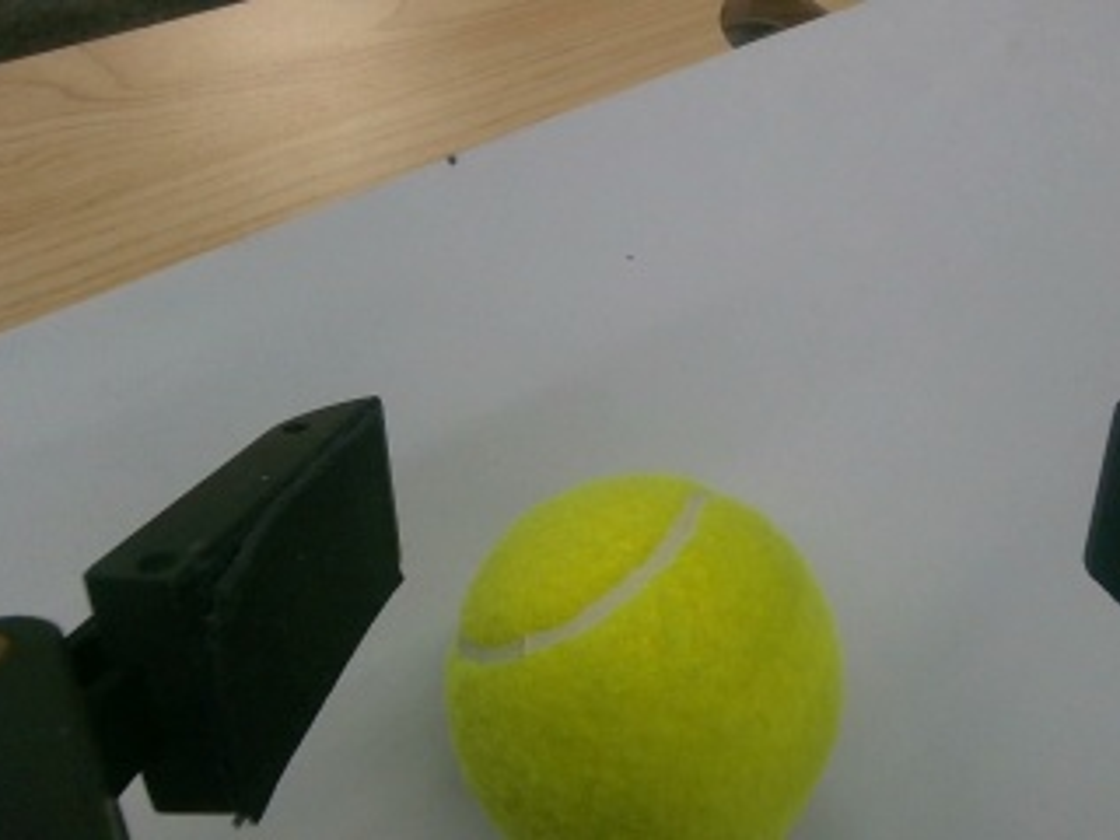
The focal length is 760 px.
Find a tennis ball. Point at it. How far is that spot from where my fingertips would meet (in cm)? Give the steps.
Where the fingertips would meet: pixel (729, 433), depth ≈ 11.2 cm
Tennis ball: pixel (642, 666), depth ≈ 10.1 cm
Forward = object depth − fingertip depth = 10.1 − 11.2 = -1.1 cm
Right of the fingertips ≈ -1.2 cm
Down from the fingertips ≈ 3.1 cm
Distance = √(forward² + right² + down²) = √((-1.1)² + (-1.2)² + 3.1²) = 3.5 cm
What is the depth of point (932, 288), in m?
0.225
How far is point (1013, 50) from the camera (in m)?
0.278
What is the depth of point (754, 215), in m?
0.223
